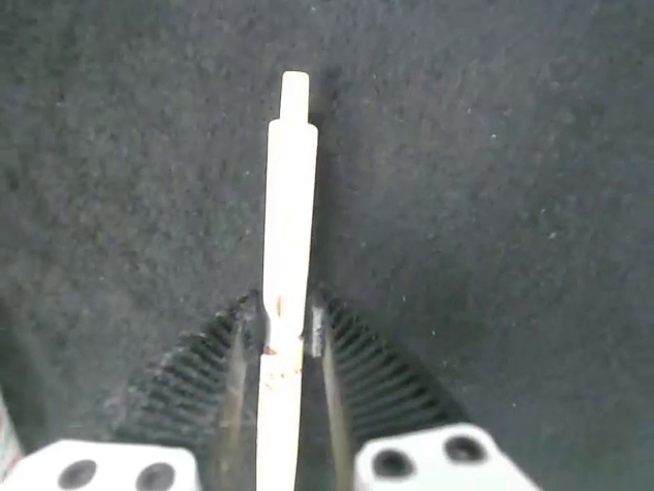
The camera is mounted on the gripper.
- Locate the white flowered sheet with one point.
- not in the image
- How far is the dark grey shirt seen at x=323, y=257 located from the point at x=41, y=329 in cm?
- not in frame
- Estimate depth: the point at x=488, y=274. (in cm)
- 13.5 cm
